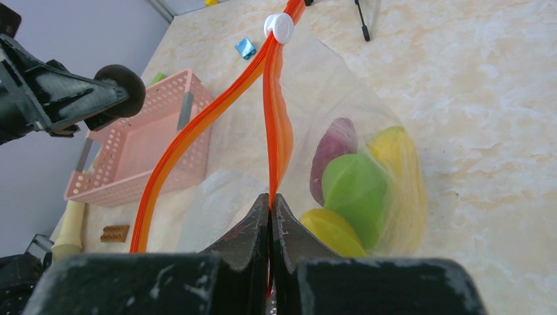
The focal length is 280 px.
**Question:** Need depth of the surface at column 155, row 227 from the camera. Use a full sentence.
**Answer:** The surface at column 155, row 227 has a depth from the camera of 50.0 cm.

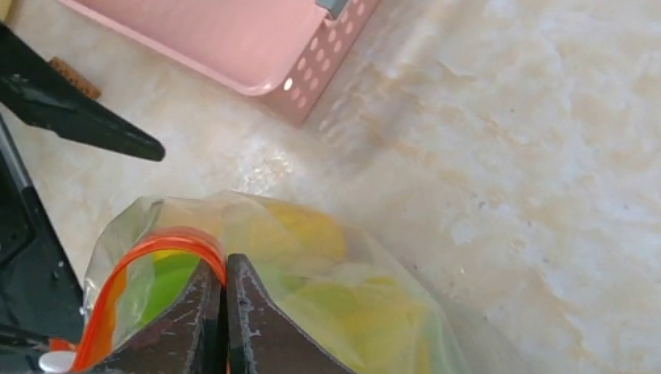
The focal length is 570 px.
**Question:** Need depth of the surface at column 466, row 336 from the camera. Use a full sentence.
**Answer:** The surface at column 466, row 336 has a depth from the camera of 34.1 cm.

